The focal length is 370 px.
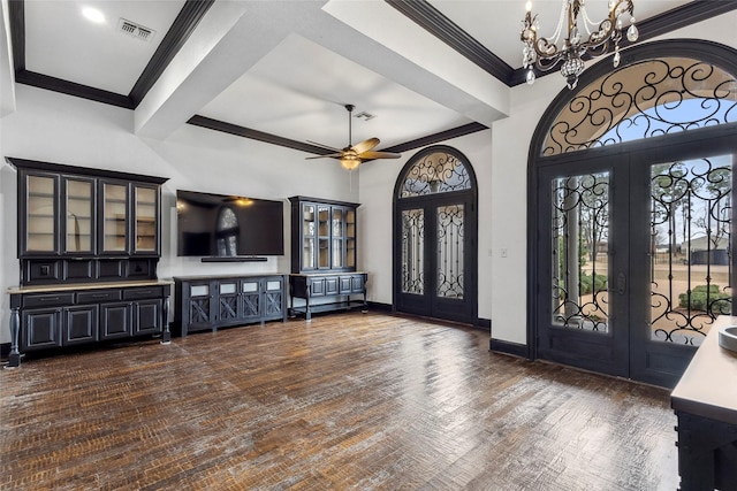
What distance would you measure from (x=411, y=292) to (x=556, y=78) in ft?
13.7

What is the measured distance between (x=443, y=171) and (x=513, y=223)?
2479 millimetres

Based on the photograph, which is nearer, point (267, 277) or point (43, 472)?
point (43, 472)

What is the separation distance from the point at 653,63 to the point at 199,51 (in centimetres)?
403

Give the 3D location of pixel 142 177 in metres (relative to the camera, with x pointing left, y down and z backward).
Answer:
(2.95, -0.88, -4.83)

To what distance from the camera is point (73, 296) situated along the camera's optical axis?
13.8 ft

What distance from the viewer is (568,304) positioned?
3.91 meters

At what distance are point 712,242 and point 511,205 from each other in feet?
5.79

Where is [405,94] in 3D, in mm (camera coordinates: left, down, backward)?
(-474, -1912, -4699)

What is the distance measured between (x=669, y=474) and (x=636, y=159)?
2.60 meters

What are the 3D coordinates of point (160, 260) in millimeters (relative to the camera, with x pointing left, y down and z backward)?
(3015, 217, -5379)

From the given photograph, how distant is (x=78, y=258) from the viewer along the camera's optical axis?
4.40 meters

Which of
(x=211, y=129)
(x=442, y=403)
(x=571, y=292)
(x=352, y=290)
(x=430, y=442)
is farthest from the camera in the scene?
(x=352, y=290)

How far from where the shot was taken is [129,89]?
4.71m

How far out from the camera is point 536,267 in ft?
13.4

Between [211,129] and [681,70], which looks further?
[211,129]

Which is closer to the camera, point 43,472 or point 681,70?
point 43,472

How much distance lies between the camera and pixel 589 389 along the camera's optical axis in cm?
326

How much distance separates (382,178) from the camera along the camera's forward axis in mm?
7410

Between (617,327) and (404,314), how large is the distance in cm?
383

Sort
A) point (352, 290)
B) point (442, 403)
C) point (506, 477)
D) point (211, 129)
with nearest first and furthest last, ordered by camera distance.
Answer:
1. point (506, 477)
2. point (442, 403)
3. point (211, 129)
4. point (352, 290)

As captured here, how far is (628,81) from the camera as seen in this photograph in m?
3.49

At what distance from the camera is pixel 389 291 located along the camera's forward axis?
724cm
